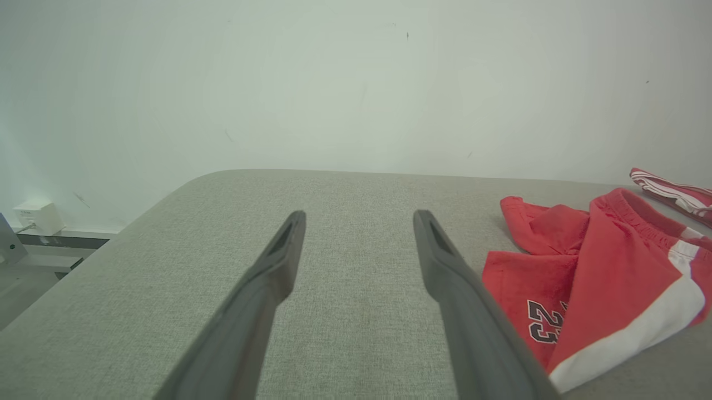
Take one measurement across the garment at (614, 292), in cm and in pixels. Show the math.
Physical size ≈ 14.7 cm
Opposite edges: (569, 207), (644, 349)
Size in pixels = √((644 - 569)² + (349 - 207)²) = 161 px
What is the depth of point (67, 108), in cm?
60.4
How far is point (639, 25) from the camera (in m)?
0.53
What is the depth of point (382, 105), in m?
0.61
